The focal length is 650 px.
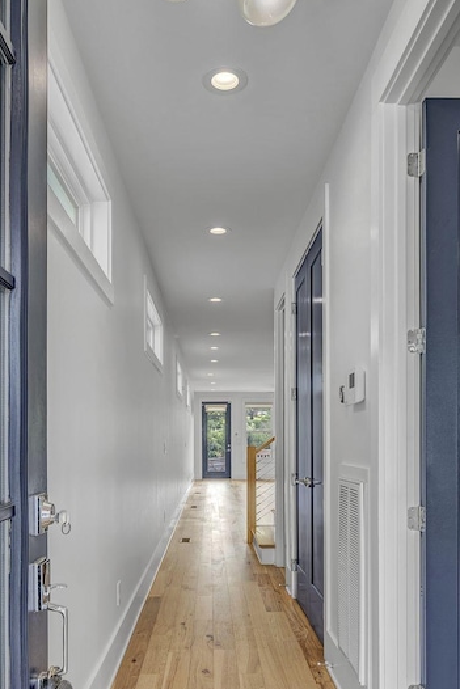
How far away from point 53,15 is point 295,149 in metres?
1.45

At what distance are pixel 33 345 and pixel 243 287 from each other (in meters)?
5.03

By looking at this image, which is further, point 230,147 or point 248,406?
point 248,406

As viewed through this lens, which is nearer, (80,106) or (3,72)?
(3,72)

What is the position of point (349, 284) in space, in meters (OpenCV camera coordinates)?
(0.48, -0.23, 2.70)

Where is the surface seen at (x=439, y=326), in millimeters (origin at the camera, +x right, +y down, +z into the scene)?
(673, -49, 2120)

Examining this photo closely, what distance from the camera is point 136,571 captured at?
370 centimetres

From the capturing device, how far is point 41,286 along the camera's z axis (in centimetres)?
109

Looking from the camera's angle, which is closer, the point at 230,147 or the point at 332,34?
the point at 332,34

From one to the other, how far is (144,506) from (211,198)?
206 cm

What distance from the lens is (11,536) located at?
0.91 meters

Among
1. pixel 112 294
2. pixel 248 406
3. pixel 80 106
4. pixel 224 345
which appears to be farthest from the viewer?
pixel 248 406

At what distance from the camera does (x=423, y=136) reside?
7.25ft

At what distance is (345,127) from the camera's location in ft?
9.55

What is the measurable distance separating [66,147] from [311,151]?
1290 mm

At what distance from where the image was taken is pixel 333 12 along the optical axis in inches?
86.2

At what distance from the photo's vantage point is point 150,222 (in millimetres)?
4239

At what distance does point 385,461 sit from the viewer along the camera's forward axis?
210cm

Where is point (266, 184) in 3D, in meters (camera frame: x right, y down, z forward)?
(0.20, -0.84, 3.64)

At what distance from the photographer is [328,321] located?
10.2ft

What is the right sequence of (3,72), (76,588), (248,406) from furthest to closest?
(248,406)
(76,588)
(3,72)

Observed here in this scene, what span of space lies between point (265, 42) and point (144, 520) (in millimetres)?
3063

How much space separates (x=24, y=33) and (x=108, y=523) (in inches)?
80.2
